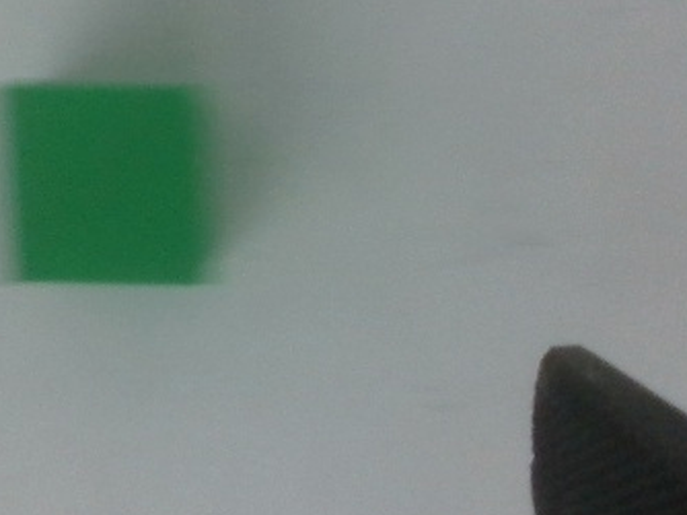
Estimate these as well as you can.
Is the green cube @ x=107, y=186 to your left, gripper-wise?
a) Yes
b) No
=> a)
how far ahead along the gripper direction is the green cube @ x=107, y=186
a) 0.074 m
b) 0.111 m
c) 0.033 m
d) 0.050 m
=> b)
